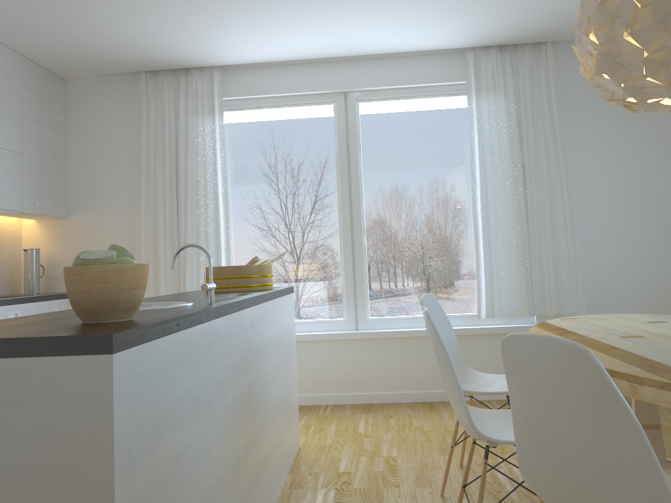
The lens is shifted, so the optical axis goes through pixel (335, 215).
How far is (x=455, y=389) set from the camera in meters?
1.93

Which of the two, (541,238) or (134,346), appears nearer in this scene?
(134,346)

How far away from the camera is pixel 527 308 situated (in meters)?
4.25

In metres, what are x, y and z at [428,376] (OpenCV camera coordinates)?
(0.71, 1.23, 4.42)

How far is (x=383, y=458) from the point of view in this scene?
3.17 m

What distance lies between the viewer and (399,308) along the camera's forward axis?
15.0ft

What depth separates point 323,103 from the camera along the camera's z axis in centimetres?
474

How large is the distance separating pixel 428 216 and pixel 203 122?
6.39 ft

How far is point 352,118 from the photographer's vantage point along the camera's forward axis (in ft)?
15.4

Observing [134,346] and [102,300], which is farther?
[102,300]

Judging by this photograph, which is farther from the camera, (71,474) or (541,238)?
(541,238)

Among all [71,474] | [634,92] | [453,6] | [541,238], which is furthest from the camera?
[541,238]

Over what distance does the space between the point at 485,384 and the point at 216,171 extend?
2.70m

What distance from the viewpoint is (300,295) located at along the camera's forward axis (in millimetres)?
4642

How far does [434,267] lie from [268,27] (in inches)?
86.1

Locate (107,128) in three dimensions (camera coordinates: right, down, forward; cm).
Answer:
(-188, -72, 478)

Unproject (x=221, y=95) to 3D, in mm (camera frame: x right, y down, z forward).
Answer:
(-929, -973, 4714)

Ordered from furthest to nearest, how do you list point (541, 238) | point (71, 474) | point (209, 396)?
point (541, 238) > point (209, 396) > point (71, 474)

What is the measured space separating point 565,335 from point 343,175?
255 cm

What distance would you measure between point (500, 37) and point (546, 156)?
37.9 inches

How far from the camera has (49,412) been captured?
3.74 ft

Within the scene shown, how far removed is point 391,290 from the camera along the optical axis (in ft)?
15.1

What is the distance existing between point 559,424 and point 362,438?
254 centimetres
